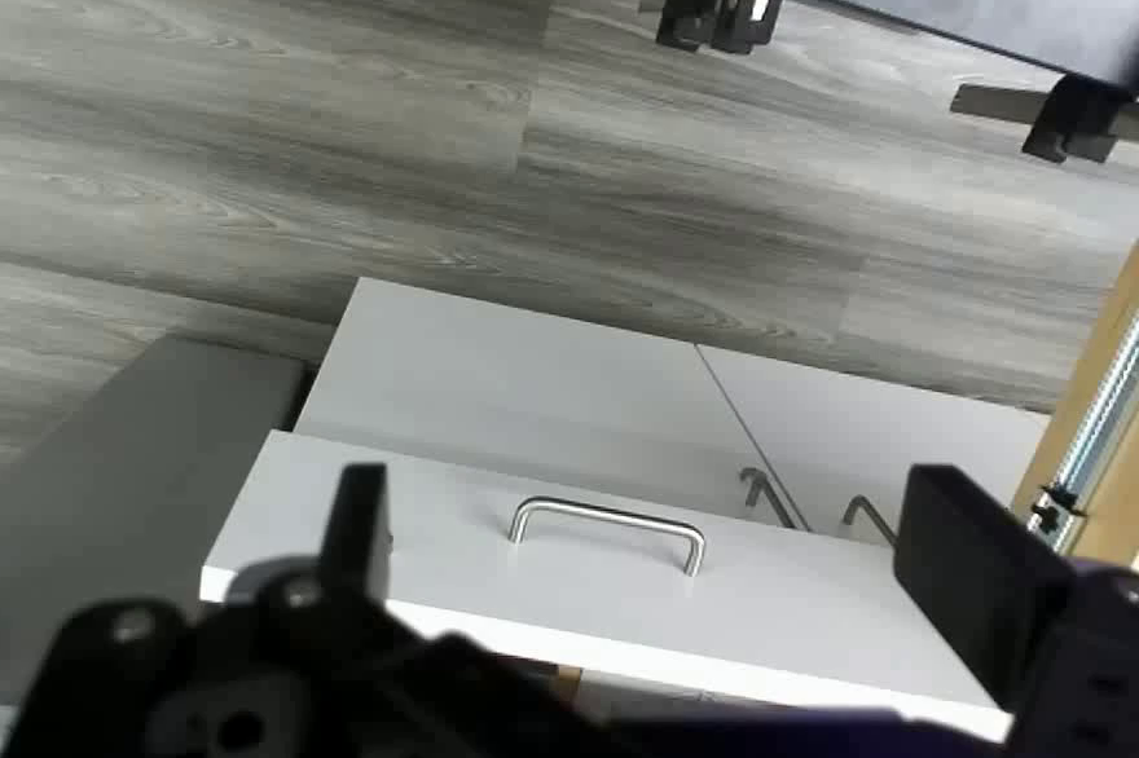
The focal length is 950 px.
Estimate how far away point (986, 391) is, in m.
1.319
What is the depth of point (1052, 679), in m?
0.092
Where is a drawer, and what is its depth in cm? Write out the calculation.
Pixel: (515, 392)
Opposite edges: (328, 355), (748, 437)
Size in pixels = √((748 - 328)² + (437 - 355)²) = 428 px
True size ≈ 42.4 cm
Distance from the camera = focal length · true size / size in pixels = 950 · 42.4 / 428 = 94.1 cm
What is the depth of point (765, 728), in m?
0.095
